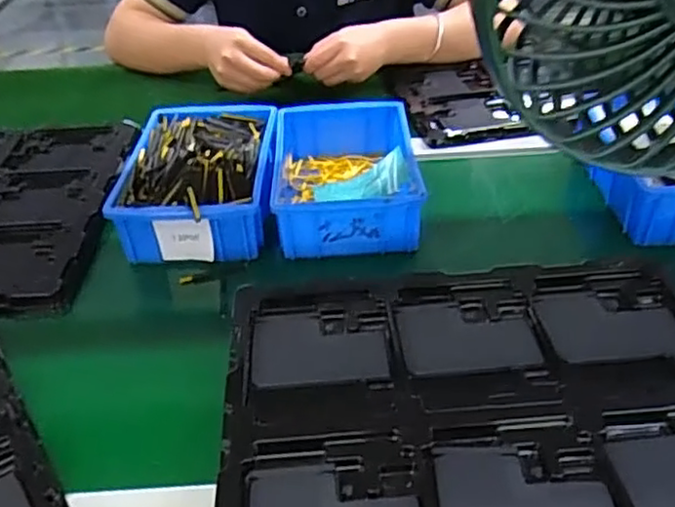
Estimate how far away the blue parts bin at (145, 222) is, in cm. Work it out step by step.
Edge pixels: (103, 203), (269, 203)
Actual span ≈ 16.4 cm
Apparent span = 269 - 103 = 166 px
Focal length ≈ 670 px
Depth = focal length × actual span / apparent span = 670 × 16.4 / 166 = 66.2 cm
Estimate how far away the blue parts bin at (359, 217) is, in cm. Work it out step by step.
Edge pixels: (348, 102), (348, 256)
Actual span ≈ 15.2 cm
Apparent span = 256 - 102 = 154 px
Depth = focal length × actual span / apparent span = 670 × 15.2 / 154 = 66.1 cm
